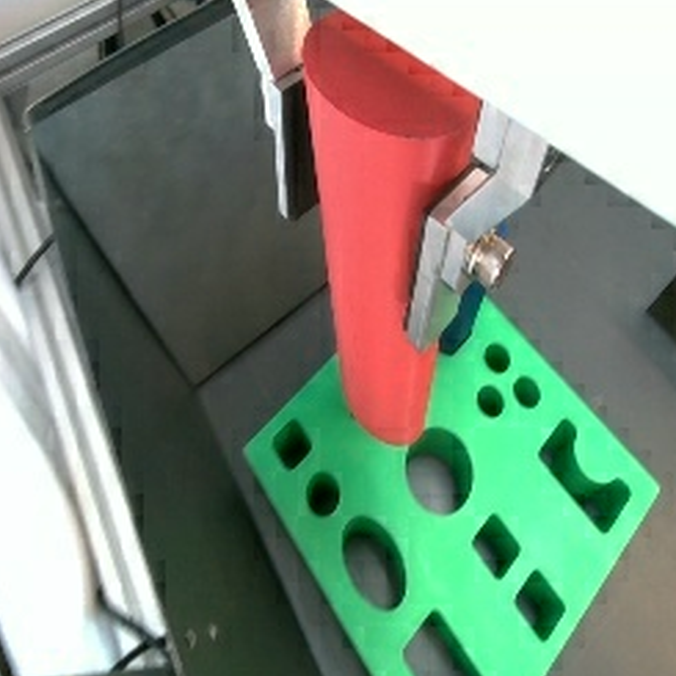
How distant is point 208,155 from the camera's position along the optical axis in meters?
0.387

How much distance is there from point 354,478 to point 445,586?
8.7 cm

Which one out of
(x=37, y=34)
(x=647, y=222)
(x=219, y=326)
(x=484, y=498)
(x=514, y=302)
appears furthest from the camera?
(x=37, y=34)

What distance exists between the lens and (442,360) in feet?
1.218

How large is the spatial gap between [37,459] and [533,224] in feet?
1.762

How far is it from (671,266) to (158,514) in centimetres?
52.3

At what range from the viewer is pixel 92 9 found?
26.87 inches

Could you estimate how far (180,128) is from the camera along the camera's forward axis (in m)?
0.374

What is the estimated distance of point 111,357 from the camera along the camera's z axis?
0.301 metres

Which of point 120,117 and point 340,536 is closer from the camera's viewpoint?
point 340,536

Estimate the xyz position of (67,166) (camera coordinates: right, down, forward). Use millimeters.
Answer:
(-219, -104, 345)

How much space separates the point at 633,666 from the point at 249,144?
450 mm

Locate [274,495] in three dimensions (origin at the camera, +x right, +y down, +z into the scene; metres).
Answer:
(-0.049, 0.092, 0.334)

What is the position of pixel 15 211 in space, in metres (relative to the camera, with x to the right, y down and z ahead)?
(-0.402, -0.119, 0.530)

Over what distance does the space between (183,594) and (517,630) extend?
22.1 cm

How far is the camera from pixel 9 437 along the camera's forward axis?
38.3 centimetres

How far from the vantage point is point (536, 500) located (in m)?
0.325

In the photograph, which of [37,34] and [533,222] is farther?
[37,34]

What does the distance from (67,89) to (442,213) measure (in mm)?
363

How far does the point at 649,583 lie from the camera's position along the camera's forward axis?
346mm

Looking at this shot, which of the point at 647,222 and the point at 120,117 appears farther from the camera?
the point at 647,222

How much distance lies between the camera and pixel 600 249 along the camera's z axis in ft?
1.544

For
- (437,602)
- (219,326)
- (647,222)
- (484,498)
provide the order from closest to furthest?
(437,602) → (484,498) → (219,326) → (647,222)
